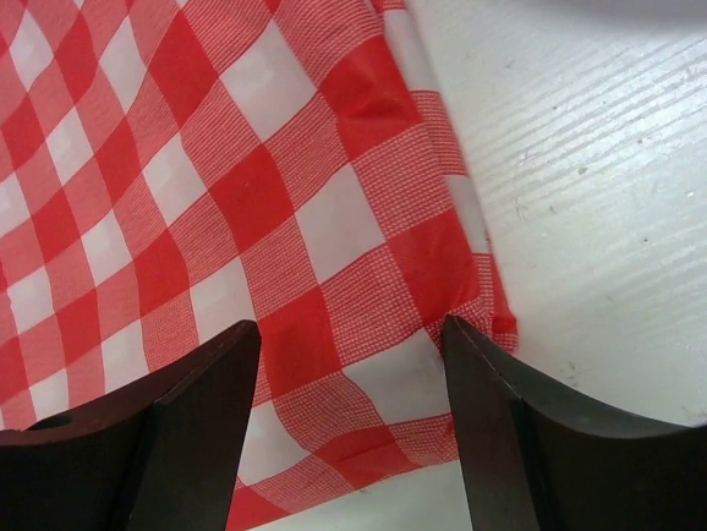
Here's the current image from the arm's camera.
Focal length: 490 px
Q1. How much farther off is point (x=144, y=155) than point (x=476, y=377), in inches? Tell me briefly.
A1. 4 inches farther.

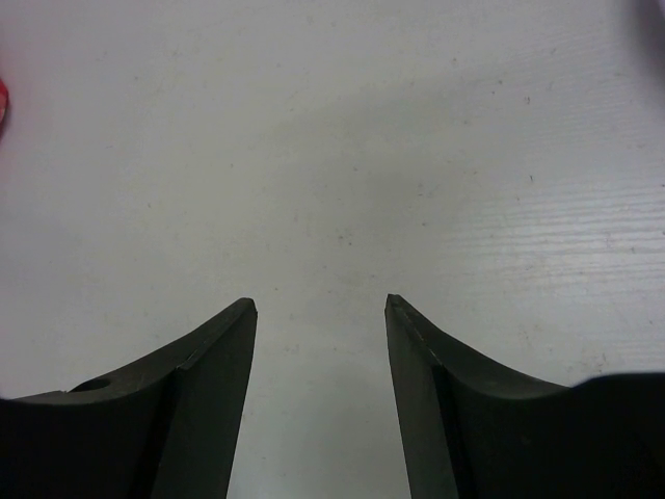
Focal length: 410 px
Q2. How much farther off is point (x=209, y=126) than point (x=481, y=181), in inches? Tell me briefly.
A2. 3 inches farther.

